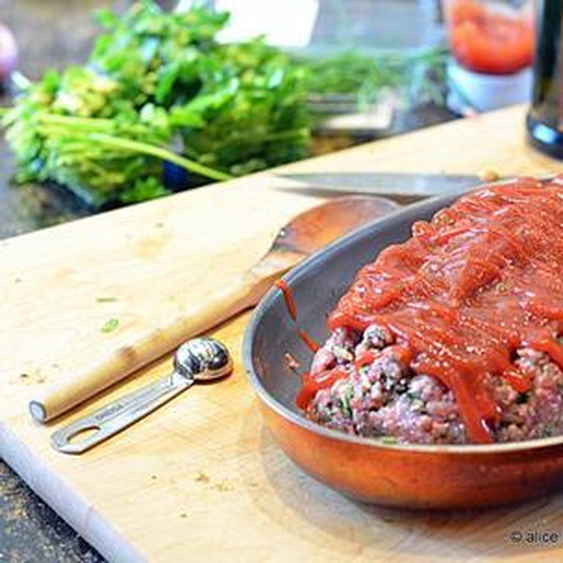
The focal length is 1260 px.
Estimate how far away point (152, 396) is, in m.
0.604
